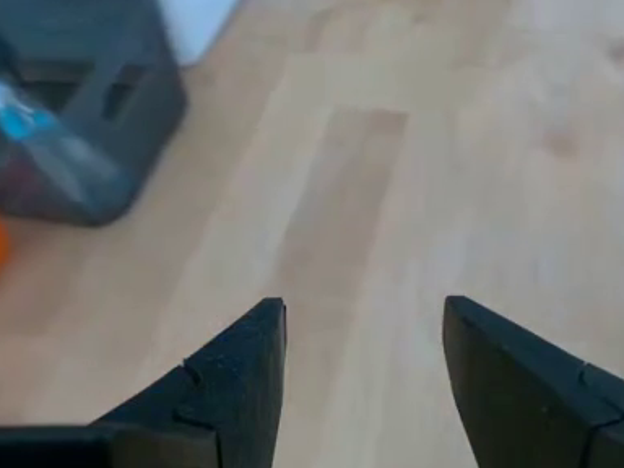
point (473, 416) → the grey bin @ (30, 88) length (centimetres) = 42.9
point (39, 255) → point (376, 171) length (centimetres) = 20.1
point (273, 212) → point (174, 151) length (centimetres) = 8.9
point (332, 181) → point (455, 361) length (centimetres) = 20.8
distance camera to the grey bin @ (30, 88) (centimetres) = 40.8
